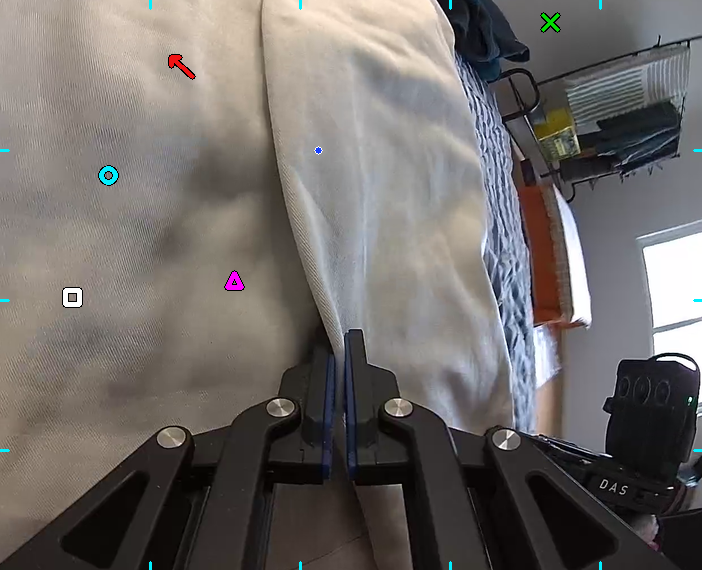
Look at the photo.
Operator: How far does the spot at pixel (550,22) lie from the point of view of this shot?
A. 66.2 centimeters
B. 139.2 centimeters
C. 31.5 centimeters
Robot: B
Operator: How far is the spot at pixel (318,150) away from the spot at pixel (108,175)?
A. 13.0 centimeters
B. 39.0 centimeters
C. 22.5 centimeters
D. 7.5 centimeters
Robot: D
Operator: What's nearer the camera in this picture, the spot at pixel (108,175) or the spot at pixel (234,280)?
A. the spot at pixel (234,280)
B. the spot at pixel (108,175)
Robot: B
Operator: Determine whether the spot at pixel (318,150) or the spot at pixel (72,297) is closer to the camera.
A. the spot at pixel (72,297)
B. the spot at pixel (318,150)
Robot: A
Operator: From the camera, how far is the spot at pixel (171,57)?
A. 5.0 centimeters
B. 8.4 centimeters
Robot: B
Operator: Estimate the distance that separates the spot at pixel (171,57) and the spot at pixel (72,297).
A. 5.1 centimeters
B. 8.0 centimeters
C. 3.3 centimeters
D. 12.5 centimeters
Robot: B
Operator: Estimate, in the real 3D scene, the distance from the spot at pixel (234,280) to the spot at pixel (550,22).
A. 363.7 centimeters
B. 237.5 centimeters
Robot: B
